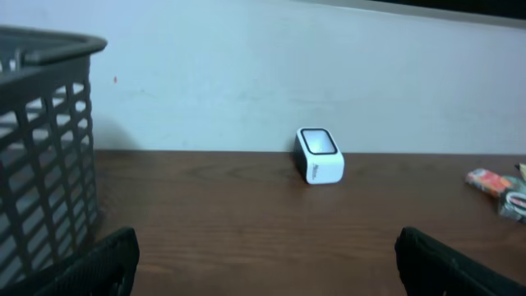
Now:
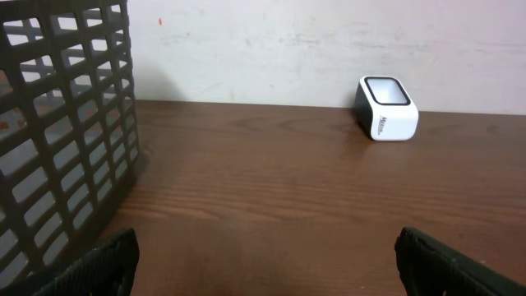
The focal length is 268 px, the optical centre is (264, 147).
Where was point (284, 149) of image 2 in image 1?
[233, 197]
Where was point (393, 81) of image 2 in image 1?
[324, 132]
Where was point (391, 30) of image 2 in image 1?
[321, 89]
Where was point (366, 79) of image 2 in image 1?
[302, 130]
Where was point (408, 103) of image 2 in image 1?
[335, 152]
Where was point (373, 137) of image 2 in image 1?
[309, 182]
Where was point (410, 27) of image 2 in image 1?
[335, 87]
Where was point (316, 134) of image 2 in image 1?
[261, 180]
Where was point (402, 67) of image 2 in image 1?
[332, 118]
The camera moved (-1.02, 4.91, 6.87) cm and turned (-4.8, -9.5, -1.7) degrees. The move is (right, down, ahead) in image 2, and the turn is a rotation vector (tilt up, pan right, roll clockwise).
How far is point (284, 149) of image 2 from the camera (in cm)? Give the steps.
In image 1: (233, 197)
Lens distortion: small
Corrected for the turn = (233, 197) rotated by (4.8, 9.5, 1.7) degrees = (277, 174)
Shift in y = 174 - 149 = 25 px
Pixels from centre = 174 - 147 = 27 px
Depth = (focal length * move down - pixels from centre * move ahead) / shift = (268 * 4.91 - 27 * 6.87) / 25 = (1315.88 - 185.49) / 25 = 1130.39 / 25 = 45.2 cm
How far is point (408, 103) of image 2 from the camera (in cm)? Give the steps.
In image 1: (335, 152)
Lens distortion: small
Corrected for the turn = (335, 152) rotated by (4.8, 9.5, 1.7) degrees = (386, 132)
Shift in y = 132 - 103 = 29 px
Pixels from centre = 132 - 147 = -15 px
Depth = (focal length * move down - pixels from centre * move ahead) / shift = (268 * 4.91 - (-15) * 6.87) / 29 = (1315.88 - (-103.05)) / 29 = 1418.93 / 29 = 48.9 cm
